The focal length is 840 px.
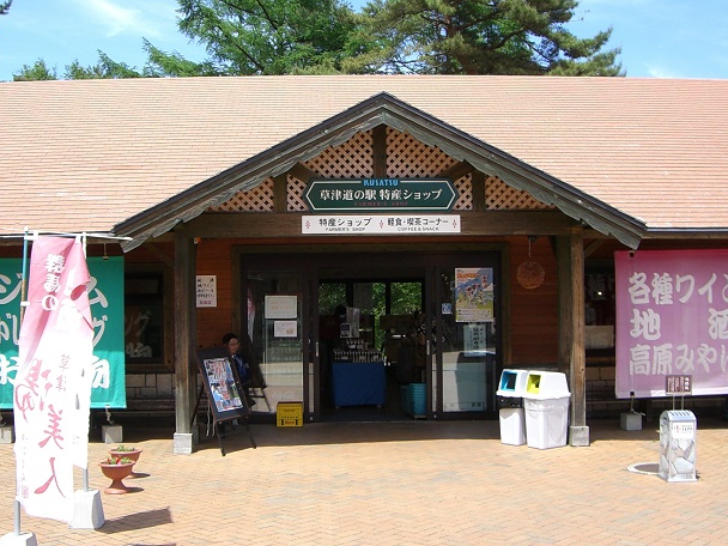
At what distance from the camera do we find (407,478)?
886cm

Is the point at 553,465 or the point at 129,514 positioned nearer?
the point at 129,514

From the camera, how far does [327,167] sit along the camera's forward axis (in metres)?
10.00

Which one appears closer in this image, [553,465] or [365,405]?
[553,465]

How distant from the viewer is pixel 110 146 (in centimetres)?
1308

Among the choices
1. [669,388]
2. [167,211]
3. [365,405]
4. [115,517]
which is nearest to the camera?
[115,517]

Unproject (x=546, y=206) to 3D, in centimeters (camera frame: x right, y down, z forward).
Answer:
(219, -80, 1007)

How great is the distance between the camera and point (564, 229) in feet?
33.2

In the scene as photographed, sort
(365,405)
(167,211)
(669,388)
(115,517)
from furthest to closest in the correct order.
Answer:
(365,405)
(669,388)
(167,211)
(115,517)

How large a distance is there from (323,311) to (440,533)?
10515 millimetres

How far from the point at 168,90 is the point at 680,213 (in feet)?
32.5

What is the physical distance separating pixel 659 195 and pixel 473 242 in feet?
8.53

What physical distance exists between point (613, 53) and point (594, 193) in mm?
20051

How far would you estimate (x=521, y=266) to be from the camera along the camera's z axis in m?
11.6

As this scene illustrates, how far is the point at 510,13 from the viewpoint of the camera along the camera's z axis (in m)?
27.2

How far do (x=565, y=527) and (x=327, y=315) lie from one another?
7.55 meters

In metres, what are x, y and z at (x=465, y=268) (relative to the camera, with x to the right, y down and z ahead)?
(1.42, -0.06, 11.82)

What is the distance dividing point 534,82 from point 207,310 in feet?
29.1

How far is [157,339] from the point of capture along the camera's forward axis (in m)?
11.9

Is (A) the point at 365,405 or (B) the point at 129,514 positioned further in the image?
(A) the point at 365,405

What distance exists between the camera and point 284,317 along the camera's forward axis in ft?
38.6

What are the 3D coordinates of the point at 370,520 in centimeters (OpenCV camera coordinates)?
(6, 215, 739)

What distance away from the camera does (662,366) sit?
11052 mm
